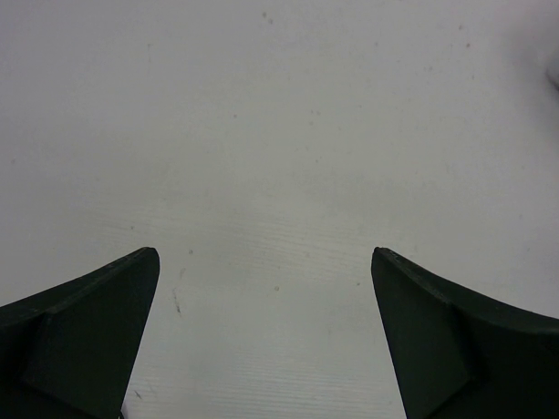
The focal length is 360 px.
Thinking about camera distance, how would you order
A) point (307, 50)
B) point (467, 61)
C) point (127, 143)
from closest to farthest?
point (127, 143)
point (307, 50)
point (467, 61)

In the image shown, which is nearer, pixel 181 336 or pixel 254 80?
pixel 181 336

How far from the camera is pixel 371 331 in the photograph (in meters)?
0.362

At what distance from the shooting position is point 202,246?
1.158 feet

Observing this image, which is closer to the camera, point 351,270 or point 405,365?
point 405,365

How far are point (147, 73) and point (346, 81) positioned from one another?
226mm

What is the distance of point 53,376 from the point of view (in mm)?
80

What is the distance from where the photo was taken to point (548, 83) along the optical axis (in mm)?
474

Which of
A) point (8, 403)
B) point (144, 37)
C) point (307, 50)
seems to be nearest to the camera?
point (8, 403)

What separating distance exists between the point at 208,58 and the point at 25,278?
0.949 ft

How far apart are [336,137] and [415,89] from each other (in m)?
0.127

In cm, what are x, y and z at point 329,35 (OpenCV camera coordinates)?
(6.1, -21.3, 43.6)

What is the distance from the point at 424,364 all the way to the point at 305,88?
1.201 feet

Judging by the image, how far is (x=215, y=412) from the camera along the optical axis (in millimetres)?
321

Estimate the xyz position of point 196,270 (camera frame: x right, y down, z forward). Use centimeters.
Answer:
(-8.1, 6.0, 34.6)

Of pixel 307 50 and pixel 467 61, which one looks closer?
pixel 307 50

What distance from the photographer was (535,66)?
1.575ft

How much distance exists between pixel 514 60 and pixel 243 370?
516 mm

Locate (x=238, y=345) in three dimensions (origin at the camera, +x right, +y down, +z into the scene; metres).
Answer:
(-0.039, 0.130, 0.337)

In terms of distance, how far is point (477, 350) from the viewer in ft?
0.232

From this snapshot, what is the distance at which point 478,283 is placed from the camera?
0.394 meters

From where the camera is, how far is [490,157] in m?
0.435

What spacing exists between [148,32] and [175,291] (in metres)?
0.285
